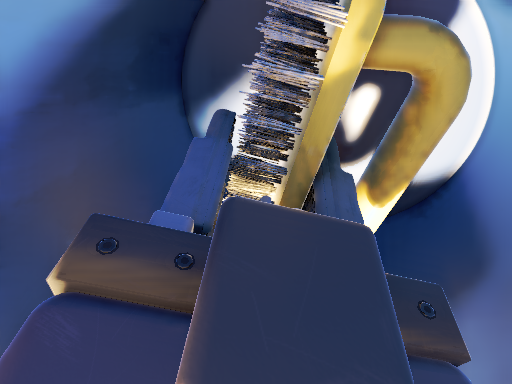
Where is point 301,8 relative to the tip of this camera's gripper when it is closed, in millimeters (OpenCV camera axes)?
(5, -28, -71)

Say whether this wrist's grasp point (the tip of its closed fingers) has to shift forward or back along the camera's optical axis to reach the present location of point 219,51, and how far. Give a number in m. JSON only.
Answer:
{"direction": "forward", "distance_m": 0.039}

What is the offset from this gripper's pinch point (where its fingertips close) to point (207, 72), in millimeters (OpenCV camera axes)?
(-42, -59, 51)

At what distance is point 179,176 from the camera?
4.04 inches

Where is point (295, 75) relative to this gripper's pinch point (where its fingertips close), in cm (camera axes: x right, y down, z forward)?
(0.5, -1.3, -5.9)

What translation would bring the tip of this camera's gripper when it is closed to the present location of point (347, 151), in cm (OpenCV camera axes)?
(5.9, -0.4, 5.7)

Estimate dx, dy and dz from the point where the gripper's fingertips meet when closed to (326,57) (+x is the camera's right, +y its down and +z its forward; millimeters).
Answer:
(16, -19, -59)

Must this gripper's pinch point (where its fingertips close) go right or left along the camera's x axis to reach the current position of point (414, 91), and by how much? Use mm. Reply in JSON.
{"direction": "right", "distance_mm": 57}

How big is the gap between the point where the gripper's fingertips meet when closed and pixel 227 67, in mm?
79

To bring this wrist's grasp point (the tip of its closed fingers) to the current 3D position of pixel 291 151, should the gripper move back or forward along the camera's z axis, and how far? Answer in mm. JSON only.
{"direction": "back", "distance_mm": 32}

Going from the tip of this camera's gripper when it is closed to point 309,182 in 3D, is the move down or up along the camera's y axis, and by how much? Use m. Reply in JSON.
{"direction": "down", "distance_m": 0.021}

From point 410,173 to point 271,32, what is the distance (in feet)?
0.273

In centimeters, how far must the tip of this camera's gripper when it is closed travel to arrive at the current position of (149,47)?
8.9

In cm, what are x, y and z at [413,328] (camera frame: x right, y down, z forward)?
(3.7, 3.2, 6.9)

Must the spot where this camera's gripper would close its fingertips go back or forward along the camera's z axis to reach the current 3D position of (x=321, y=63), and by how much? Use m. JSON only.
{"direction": "back", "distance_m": 0.051}

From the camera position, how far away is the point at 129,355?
52 mm

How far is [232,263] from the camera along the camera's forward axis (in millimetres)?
46

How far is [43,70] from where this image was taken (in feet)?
0.382

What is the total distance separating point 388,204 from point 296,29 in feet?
0.292

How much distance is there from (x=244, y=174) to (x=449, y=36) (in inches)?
3.49
